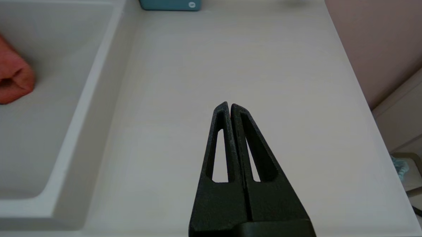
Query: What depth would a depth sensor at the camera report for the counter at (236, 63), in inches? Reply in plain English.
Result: 15.5 inches, roughly.
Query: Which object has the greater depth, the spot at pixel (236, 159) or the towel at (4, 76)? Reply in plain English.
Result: Looks like the towel at (4, 76).
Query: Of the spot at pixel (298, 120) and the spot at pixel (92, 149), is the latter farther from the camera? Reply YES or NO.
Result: NO.
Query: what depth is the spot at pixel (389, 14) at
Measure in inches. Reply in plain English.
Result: The spot at pixel (389, 14) sits about 20.9 inches away.
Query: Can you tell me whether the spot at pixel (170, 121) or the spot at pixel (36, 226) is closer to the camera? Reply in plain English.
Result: the spot at pixel (36, 226)
